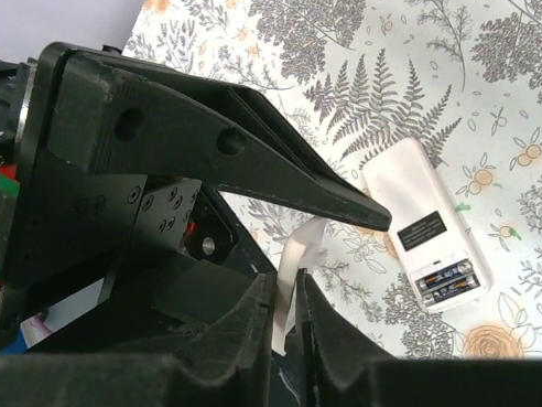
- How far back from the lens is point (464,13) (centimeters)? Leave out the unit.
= 33.2
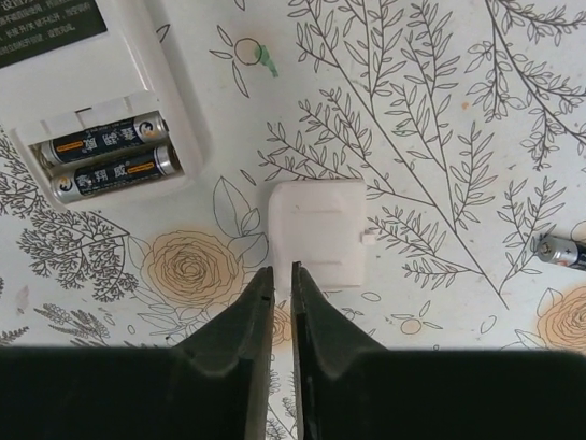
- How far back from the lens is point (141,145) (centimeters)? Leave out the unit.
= 13.4
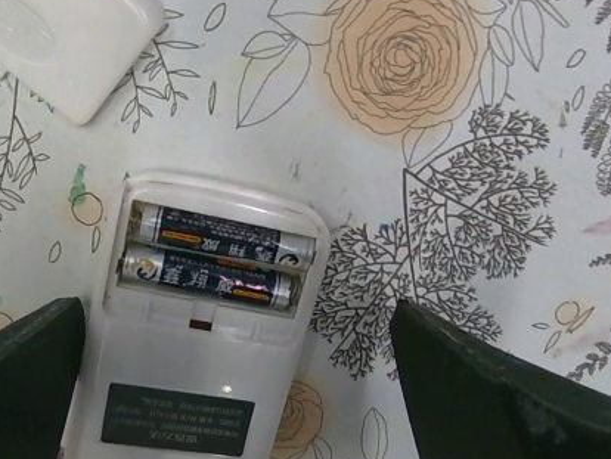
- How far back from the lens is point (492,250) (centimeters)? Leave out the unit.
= 16.7
